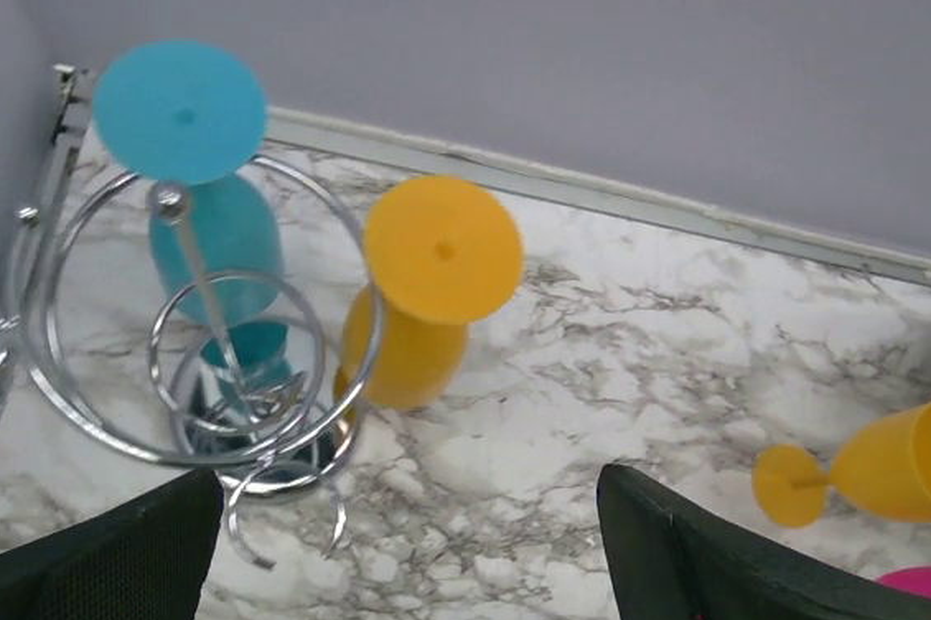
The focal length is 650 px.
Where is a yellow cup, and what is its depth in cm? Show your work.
Location: (898, 469)
Edge pixels: (895, 414), (895, 518)
Span in the image = 518 − 414 = 104 px
True span ≈ 7.3 cm
Distance = focal length × true span ÷ span in the image = 650 × 7.3 ÷ 104 = 45.6 cm
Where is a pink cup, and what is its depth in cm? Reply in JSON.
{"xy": [926, 581], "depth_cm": 41.4}
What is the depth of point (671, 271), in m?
0.610
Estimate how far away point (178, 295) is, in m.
0.368
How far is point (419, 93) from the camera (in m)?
0.547
